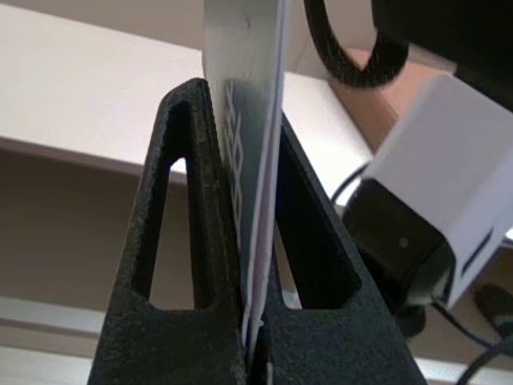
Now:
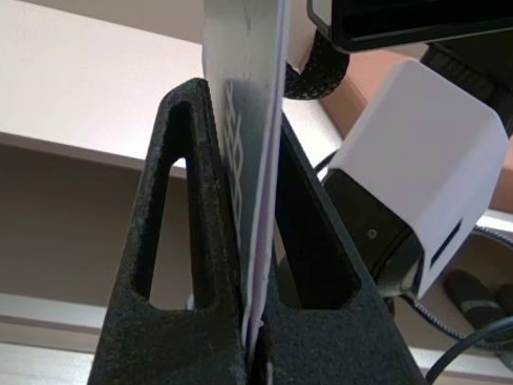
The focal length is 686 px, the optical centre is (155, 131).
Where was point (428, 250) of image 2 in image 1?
[459, 259]
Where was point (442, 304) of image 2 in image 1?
[474, 318]
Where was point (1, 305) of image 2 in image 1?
[35, 314]
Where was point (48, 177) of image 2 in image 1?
[80, 189]
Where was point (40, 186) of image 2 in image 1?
[72, 197]
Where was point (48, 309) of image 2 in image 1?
[80, 319]
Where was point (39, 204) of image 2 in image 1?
[71, 215]
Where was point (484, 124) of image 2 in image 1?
out of view
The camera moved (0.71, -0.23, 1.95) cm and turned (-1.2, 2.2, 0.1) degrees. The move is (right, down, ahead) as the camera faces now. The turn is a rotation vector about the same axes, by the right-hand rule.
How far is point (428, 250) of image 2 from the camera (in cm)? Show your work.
Match in image 1: (459, 259)
Lens distortion: small
Without the rotation = (459, 259) rotated by (1.2, -2.2, -0.1) degrees = (427, 242)
Parallax in y = 242 - 250 = -8 px, too small to triangulate
Estimated depth: about 38.0 cm
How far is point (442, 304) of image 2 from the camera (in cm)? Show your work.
Match in image 1: (474, 318)
Lens distortion: small
Without the rotation = (474, 318) rotated by (1.2, -2.2, -0.1) degrees = (441, 299)
Parallax in y = 299 - 304 = -5 px, too small to triangulate
Estimated depth: about 135.0 cm
